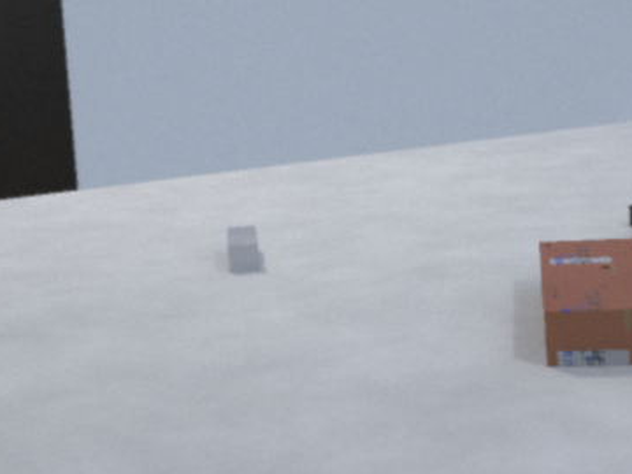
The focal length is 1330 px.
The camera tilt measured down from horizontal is 11 degrees.
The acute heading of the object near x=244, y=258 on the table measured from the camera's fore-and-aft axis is 3 degrees.
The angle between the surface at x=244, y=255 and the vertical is 1 degree.
